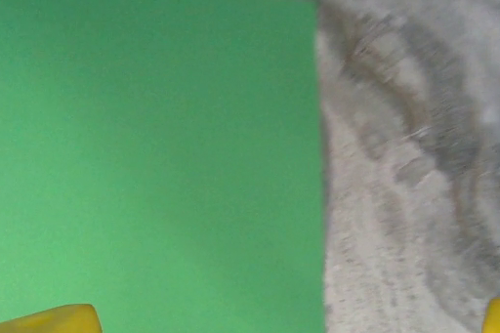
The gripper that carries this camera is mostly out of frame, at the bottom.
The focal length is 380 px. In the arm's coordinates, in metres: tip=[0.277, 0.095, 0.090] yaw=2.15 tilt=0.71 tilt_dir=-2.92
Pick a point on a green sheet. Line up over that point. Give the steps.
Green sheet: at (145, 175)
Going straight down, the gripper lands at: (238, 296)
Error right in the picture ~ -0.041 m
Error up in the picture ~ 0.049 m
Picture right, in the arm's axes = (cos(yaw), sin(yaw)) = (cos(2.15), sin(2.15)) = (-0.547, 0.837)
Picture up, in the arm's axes = (-sin(yaw), cos(yaw)) = (-0.837, -0.547)
Move = error right * picture right + error up * picture up = -0.041 * (-0.547, 0.837) + 0.049 * (-0.837, -0.547) = (-0.019, -0.061) m
Target = tip + move = (0.277, 0.095) + (-0.019, -0.061) = (0.258, 0.034) m
Length of the move = sqrt((-0.019)**2 + (-0.061)**2) = 0.064 m
Lined up before the move (within 0.02 m)? 0.064 >= 0.02, so no
